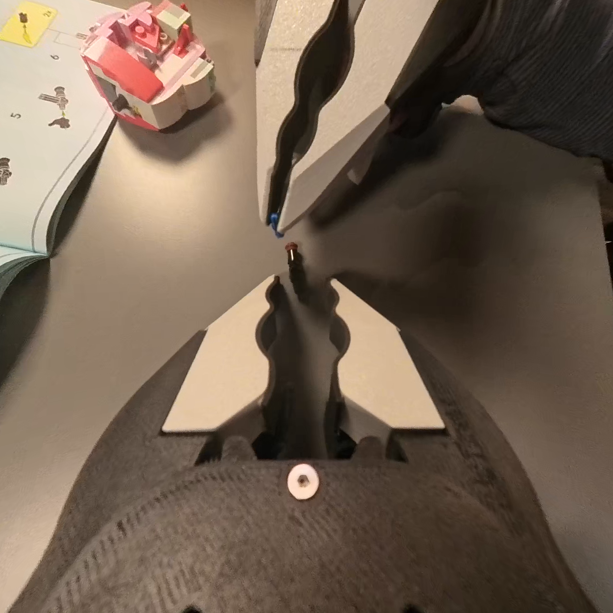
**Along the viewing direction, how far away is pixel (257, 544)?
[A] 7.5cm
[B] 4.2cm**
[B] 4.2cm

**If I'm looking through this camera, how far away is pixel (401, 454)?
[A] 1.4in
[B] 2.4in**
[B] 2.4in

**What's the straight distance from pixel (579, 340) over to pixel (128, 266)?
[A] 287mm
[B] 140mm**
[A] 287mm

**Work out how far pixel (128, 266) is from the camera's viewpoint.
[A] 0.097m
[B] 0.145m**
[B] 0.145m

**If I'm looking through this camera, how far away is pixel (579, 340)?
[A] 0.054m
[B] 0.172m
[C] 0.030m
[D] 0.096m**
[B] 0.172m

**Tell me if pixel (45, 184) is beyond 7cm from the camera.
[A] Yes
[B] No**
[A] Yes

